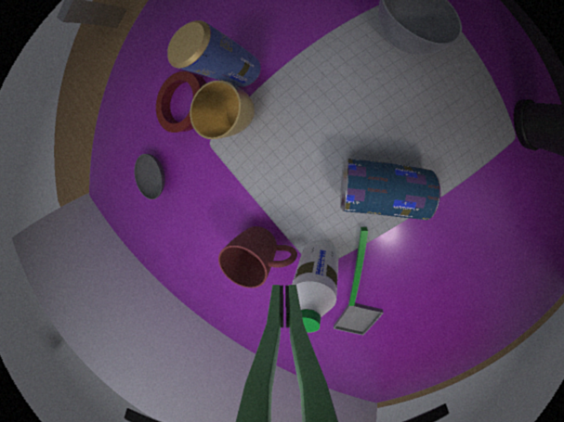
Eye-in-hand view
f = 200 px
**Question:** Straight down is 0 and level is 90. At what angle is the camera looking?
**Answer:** 27°

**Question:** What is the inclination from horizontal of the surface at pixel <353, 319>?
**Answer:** 0°

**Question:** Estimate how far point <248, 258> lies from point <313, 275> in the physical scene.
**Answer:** 5.9 in

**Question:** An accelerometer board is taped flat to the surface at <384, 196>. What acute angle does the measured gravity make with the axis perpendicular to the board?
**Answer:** 0°

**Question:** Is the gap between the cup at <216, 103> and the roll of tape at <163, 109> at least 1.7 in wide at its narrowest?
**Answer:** no

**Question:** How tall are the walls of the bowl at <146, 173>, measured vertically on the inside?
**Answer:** 0.9 in

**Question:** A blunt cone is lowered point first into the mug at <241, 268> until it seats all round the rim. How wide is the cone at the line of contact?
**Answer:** 2.9 in

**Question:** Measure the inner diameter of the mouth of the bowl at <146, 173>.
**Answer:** 3.6 in

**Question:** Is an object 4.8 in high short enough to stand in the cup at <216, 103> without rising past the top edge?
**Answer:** no

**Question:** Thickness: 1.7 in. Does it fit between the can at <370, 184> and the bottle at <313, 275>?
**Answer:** yes

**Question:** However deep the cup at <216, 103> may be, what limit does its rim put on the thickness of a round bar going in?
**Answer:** 2.7 in

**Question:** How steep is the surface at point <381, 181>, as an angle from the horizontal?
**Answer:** 29°

